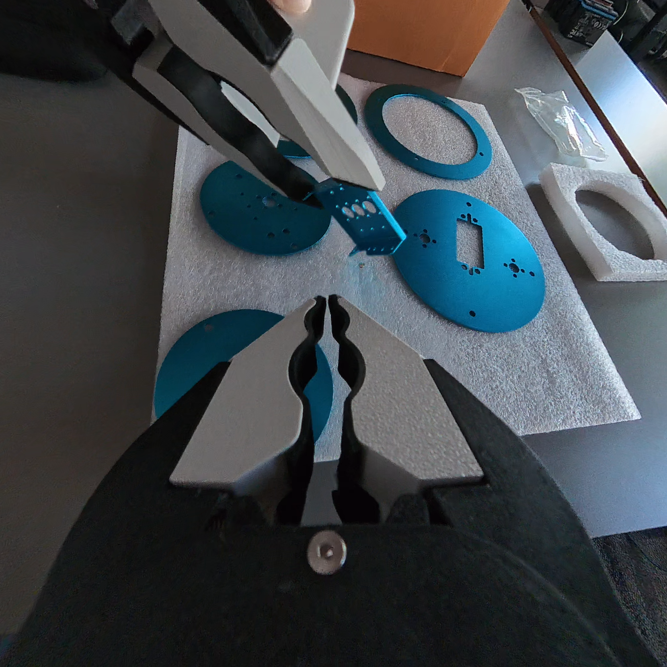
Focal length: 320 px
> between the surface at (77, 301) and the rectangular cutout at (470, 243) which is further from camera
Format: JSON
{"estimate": "rectangular cutout at (470, 243)"}
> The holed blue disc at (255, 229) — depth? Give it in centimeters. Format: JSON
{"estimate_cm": 18.9}
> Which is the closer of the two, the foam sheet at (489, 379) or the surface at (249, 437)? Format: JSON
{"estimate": "surface at (249, 437)"}
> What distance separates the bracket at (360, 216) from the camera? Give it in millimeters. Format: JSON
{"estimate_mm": 171}
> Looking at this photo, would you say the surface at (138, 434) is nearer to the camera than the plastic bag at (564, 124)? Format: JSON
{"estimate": true}
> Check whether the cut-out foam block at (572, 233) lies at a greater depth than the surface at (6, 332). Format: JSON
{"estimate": true}
